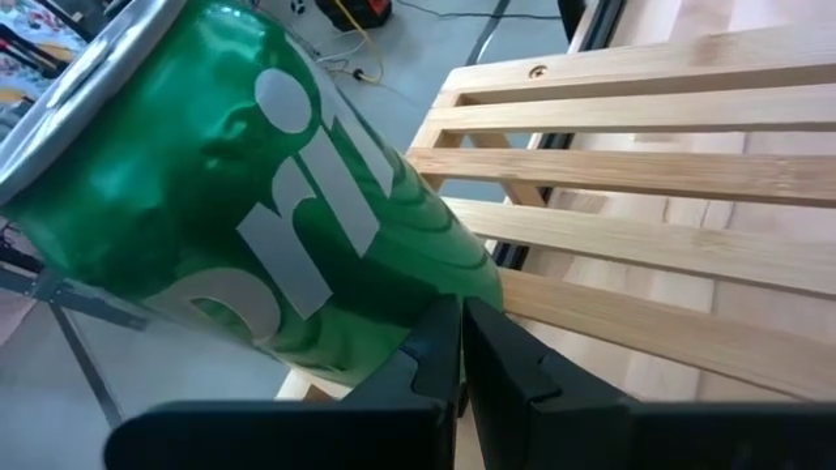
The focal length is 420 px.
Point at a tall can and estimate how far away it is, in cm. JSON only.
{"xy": [207, 189], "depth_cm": 7.7}
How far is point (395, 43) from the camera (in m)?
2.470
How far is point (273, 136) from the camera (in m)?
0.084
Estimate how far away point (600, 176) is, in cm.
15.2
